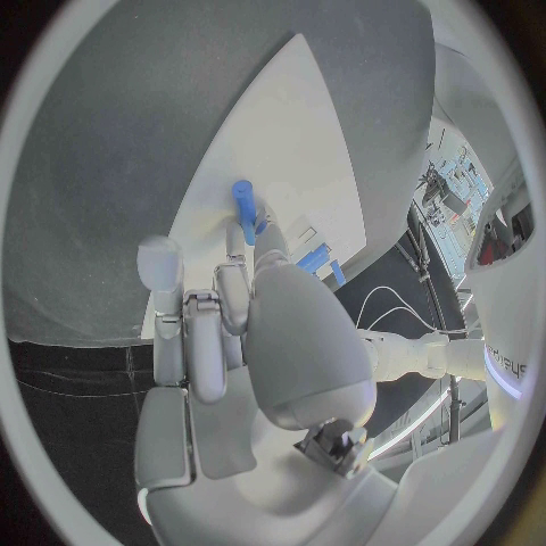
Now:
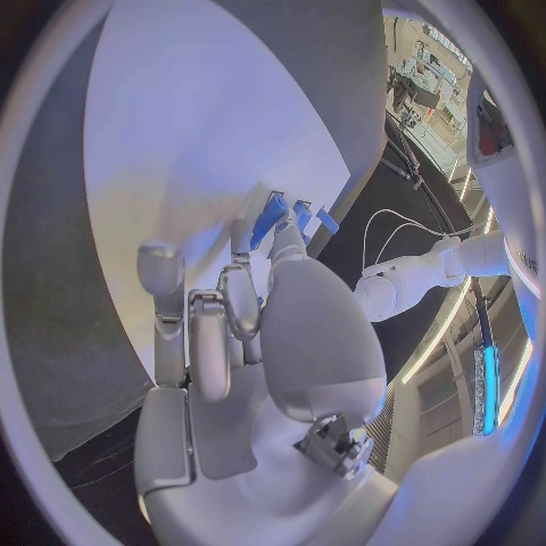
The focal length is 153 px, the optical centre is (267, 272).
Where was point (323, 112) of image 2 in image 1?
[362, 187]
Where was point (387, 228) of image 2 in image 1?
[386, 304]
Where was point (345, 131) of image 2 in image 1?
[373, 206]
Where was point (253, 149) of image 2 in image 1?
[311, 192]
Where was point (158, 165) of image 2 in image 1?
[260, 168]
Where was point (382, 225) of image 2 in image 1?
[382, 300]
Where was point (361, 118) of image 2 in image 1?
[388, 201]
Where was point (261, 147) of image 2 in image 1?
[316, 193]
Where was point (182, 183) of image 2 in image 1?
[266, 188]
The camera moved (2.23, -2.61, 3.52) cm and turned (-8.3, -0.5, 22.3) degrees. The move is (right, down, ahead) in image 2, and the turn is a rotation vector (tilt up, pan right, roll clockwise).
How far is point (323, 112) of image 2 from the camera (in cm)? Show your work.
Same point in image 1: (362, 187)
Lens distortion: too large to triangulate
Depth by eye: about 11.1 cm
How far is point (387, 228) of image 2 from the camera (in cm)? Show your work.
Same point in image 1: (386, 304)
Lens distortion: too large to triangulate
Depth by eye: about 58.8 cm
